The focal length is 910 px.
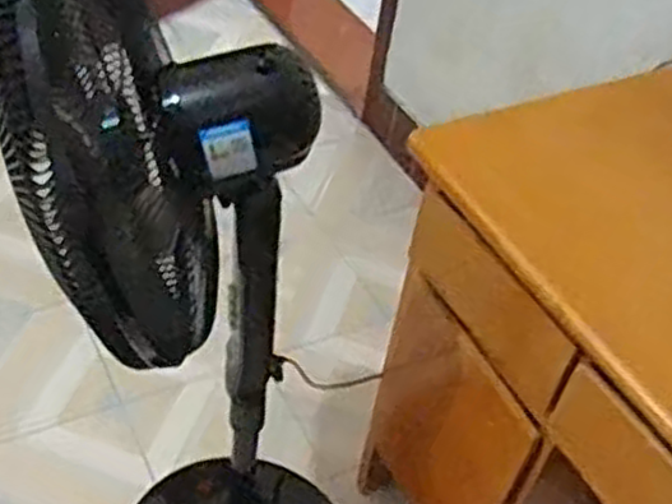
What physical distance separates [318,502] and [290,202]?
0.745m

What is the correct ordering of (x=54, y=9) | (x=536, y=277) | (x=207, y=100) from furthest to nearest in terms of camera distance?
(x=536, y=277) > (x=207, y=100) > (x=54, y=9)

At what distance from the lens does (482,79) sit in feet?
6.617

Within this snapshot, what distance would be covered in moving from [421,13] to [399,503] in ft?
3.761

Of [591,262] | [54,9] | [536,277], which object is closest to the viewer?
[54,9]

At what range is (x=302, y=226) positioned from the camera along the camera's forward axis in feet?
6.690

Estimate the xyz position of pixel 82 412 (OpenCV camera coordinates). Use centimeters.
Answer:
(-48.5, 30.6, 167.4)

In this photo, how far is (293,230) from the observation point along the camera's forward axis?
6.645 ft

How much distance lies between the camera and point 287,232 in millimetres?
2008

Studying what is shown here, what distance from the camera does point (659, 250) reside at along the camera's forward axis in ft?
4.660

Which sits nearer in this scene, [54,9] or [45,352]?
[54,9]

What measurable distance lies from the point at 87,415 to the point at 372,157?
1.059m

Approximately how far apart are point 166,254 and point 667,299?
0.836 metres

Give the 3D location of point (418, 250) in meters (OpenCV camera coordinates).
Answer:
(0.108, -0.001, 1.253)

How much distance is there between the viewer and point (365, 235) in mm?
2064

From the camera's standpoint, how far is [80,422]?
1.658 metres

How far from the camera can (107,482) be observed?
1.567 metres

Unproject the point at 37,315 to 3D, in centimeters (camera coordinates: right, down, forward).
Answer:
(-62.5, 13.3, 183.3)

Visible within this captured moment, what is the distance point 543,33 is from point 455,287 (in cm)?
82.4

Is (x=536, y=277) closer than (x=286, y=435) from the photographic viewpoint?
Yes

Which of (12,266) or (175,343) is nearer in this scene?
(175,343)

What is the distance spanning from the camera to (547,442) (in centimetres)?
109.3

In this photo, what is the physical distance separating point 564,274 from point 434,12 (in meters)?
0.892
